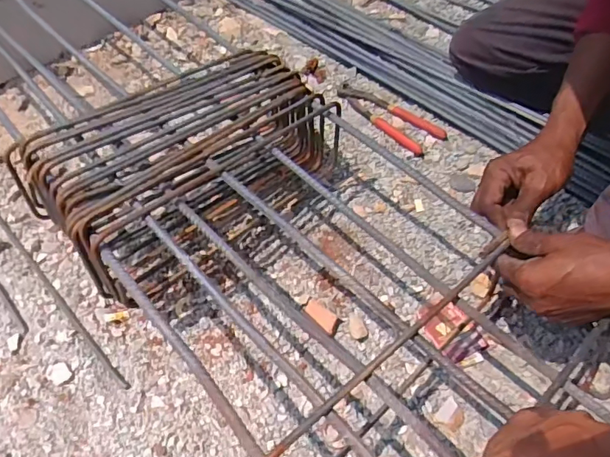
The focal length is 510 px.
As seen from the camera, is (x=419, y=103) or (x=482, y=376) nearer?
(x=482, y=376)

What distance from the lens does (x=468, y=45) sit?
0.834m

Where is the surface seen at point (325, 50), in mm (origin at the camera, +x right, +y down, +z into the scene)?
(41, -357, 1020)

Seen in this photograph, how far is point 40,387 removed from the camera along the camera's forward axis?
632 mm

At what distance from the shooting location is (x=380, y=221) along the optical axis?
2.444ft

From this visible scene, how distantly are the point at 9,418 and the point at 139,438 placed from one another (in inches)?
6.50

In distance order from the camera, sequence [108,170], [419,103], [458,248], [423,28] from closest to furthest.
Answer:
[108,170]
[458,248]
[419,103]
[423,28]

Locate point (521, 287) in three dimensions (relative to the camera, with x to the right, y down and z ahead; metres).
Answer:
(0.196, 0.054, 0.460)

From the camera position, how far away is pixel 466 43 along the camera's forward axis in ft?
2.745

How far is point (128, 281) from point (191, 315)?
0.202 metres

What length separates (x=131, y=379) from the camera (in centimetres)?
63.5

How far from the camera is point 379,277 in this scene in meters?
0.687

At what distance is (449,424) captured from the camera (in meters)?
0.562

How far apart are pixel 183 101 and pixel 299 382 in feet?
1.330

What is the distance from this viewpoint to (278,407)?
1.955 ft

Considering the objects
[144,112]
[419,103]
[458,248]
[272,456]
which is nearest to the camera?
[272,456]

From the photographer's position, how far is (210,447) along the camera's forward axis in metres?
0.583

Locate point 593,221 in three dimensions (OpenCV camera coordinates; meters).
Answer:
(0.331, -0.008, 0.584)

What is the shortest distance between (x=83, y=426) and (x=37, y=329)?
0.518 feet

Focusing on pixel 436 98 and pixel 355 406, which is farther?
pixel 436 98

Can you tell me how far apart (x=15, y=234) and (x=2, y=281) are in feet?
0.284

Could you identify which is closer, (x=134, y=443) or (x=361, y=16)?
(x=134, y=443)

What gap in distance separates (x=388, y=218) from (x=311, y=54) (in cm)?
44.5
